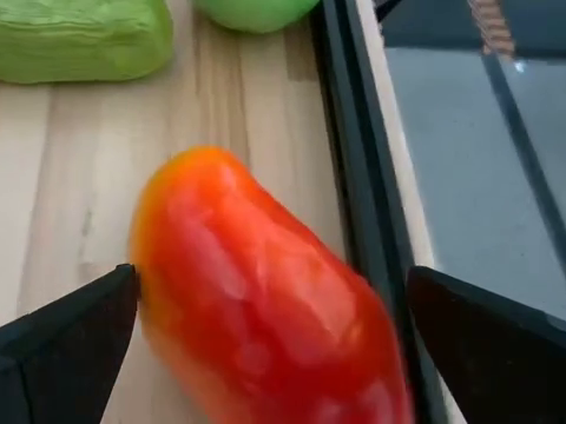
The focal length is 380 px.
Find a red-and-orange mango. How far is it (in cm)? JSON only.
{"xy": [257, 307], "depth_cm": 9.6}
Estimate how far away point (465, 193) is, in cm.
120.4
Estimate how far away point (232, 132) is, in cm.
18.6
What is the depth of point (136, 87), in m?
0.188
